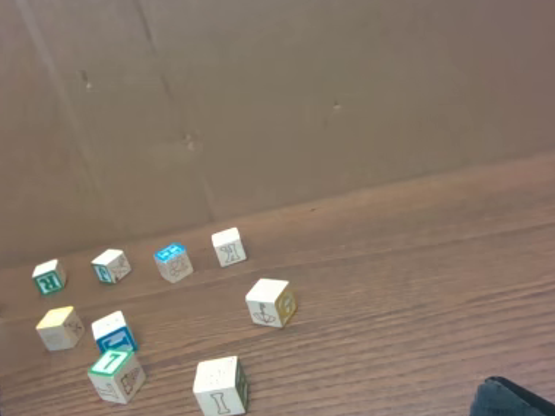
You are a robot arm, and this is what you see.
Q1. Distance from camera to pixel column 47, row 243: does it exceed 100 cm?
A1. Nope

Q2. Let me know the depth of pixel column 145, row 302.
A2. 50.3 cm

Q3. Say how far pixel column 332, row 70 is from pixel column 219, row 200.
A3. 22.3 cm

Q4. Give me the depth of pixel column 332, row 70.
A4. 57.0 cm

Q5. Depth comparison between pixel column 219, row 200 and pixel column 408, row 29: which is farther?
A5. Pixel column 219, row 200

